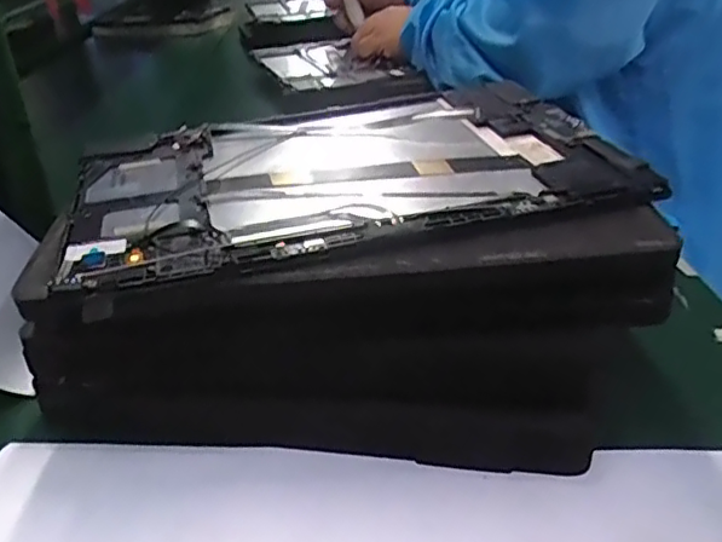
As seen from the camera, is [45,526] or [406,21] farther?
[406,21]

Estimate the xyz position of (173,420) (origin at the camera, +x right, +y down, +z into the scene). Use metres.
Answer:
(-0.083, 0.066, 0.296)

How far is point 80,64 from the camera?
6.412 feet

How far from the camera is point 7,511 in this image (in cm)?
26.3

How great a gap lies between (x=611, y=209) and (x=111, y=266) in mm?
191

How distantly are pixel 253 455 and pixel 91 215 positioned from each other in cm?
12.3

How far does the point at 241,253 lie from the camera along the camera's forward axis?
24.6 centimetres

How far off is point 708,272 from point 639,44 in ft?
1.24

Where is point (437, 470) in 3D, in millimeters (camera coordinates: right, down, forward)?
(30, 80, 276)

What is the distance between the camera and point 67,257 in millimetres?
250

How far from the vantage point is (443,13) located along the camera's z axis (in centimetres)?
71.0

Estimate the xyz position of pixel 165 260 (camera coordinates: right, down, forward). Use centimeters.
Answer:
(-7.2, -0.4, 24.6)

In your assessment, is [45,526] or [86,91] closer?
[45,526]

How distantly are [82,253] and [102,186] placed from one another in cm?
7.0

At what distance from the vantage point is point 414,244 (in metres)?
0.25

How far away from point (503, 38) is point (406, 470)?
0.50 metres

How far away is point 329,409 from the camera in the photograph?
27.7 centimetres

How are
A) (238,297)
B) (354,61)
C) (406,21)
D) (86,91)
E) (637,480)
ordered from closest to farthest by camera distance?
(238,297)
(637,480)
(406,21)
(354,61)
(86,91)

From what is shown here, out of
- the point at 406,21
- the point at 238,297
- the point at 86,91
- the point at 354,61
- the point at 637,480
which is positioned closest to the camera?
the point at 238,297

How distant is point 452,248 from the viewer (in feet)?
0.82

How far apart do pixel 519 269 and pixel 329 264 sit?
0.07 metres

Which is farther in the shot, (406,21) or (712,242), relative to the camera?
(712,242)

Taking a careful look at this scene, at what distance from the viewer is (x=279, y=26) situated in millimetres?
991
